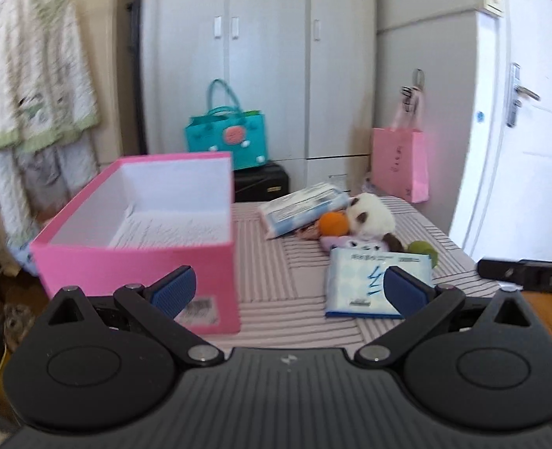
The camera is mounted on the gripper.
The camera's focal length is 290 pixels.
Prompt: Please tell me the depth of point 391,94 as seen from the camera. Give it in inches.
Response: That's 45 in.

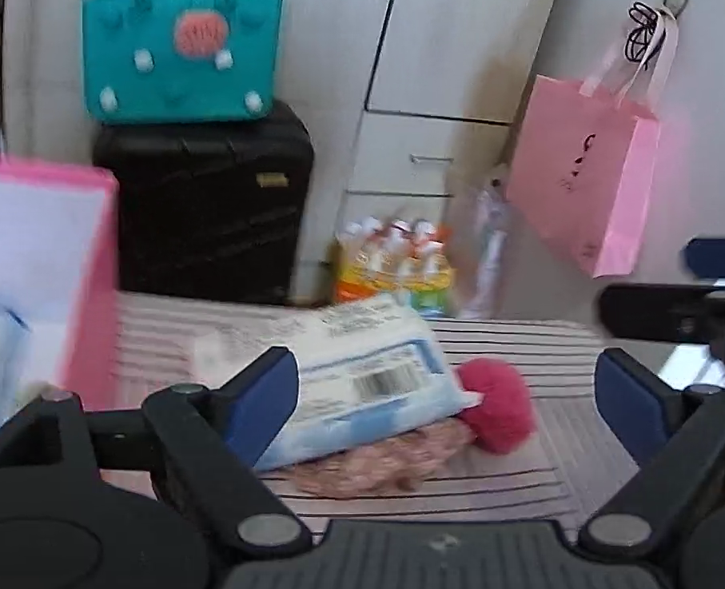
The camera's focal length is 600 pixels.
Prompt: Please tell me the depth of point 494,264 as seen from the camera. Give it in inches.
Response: That's 50 in.

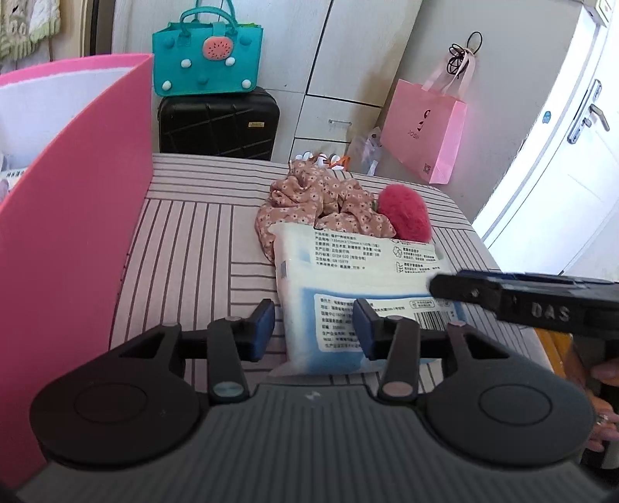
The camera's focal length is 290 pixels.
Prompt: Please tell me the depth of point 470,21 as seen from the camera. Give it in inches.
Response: That's 24 in.

